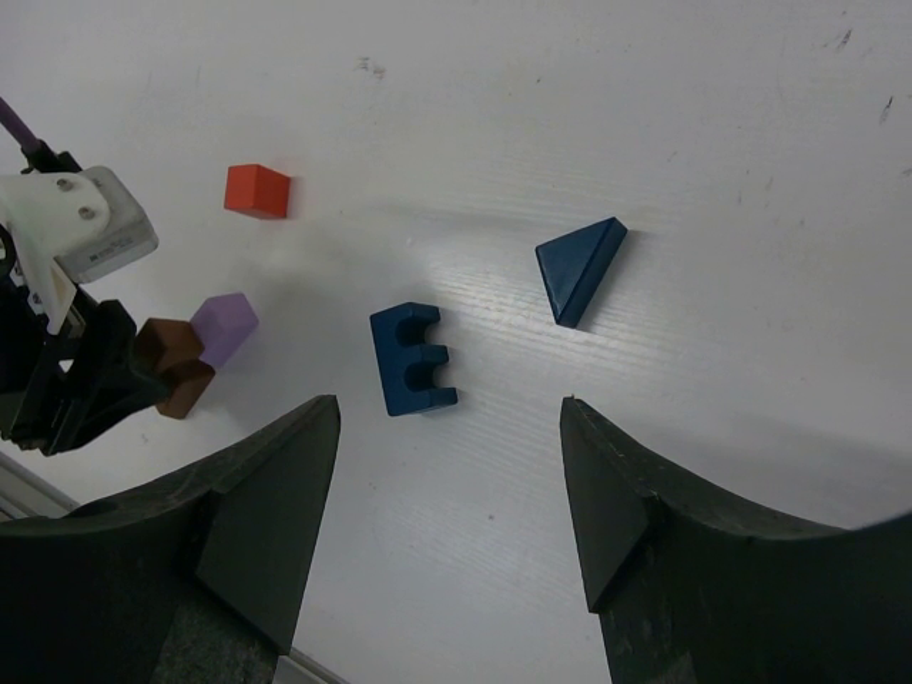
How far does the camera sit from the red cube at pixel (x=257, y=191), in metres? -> Close to 0.367 metres.
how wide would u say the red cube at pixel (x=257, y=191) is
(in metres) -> Something like 0.042 metres.
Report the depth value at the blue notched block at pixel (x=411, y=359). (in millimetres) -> About 303 millimetres.
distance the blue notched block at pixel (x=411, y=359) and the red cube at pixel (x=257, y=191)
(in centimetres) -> Just about 16.6 centimetres.
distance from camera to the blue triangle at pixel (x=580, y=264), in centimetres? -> Around 26.3 centimetres.
